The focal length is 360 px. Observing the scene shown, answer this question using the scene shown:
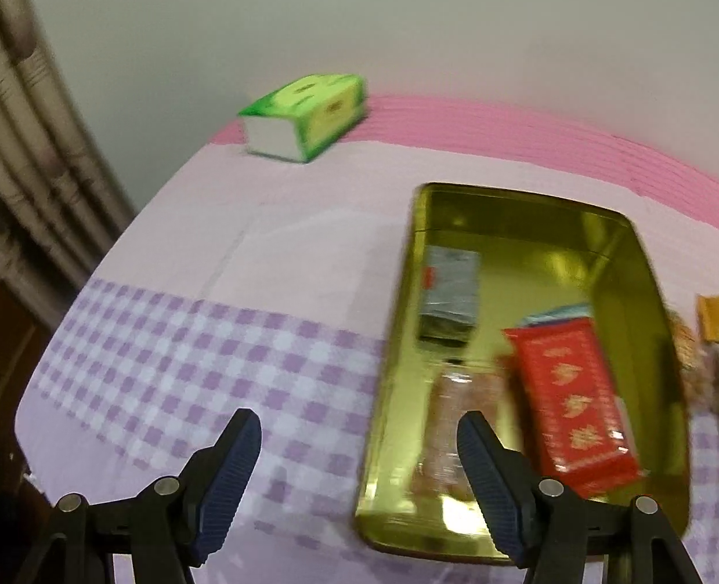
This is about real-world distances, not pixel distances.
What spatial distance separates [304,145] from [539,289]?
0.271 meters

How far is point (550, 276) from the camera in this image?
0.791 ft

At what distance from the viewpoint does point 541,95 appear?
0.388 m

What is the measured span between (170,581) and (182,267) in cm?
29.1

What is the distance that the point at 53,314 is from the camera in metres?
0.660

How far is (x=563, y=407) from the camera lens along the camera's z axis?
0.158 metres

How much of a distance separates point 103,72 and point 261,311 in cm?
73.2

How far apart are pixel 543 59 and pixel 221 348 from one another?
498mm

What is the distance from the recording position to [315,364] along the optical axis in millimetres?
219

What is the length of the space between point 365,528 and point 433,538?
0.052m

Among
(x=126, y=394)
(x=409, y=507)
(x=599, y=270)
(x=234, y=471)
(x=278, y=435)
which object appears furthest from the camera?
(x=599, y=270)

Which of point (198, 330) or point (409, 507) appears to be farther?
point (198, 330)

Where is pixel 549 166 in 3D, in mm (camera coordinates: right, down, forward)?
(207, -142, 333)

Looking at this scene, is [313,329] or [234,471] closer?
[234,471]

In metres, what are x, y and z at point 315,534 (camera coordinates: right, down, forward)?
(-0.023, 0.128, 0.155)

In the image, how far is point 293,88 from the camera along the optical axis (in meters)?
0.370

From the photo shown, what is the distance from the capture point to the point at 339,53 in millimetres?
431

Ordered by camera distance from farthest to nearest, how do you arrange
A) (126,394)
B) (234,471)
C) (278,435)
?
(126,394)
(278,435)
(234,471)

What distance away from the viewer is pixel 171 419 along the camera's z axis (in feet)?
0.666

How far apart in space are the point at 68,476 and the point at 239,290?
21.2cm

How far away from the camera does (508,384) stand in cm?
19.5

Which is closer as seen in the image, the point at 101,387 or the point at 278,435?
the point at 278,435

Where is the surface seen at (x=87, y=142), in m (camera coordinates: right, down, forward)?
(-0.691, -0.403, 0.653)
